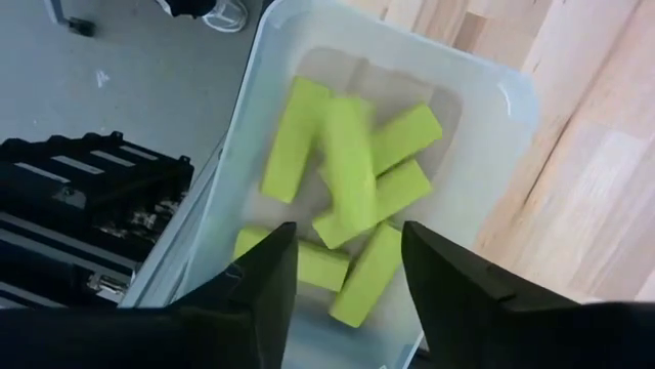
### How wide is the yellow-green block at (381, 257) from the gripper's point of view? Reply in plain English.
A gripper closing on the yellow-green block at (381, 257) needs an opening of about 2.3 cm.

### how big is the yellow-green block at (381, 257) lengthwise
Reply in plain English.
End to end, the yellow-green block at (381, 257) spans about 7.3 cm.

